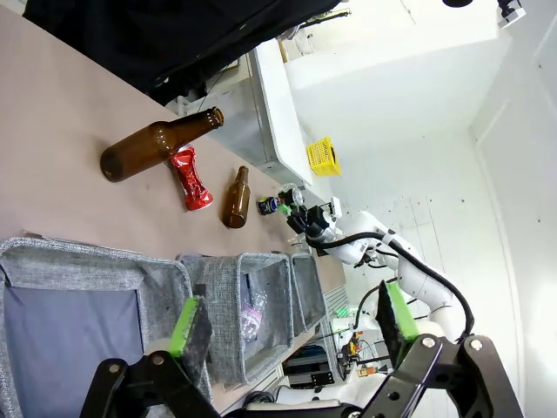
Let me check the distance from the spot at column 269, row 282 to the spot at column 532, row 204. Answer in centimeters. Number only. 285.6
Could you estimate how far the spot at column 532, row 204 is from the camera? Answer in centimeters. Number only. 227.8
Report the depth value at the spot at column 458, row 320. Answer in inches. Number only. 31.3
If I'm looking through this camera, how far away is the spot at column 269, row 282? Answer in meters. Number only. 0.742
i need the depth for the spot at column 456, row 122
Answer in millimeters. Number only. 3074
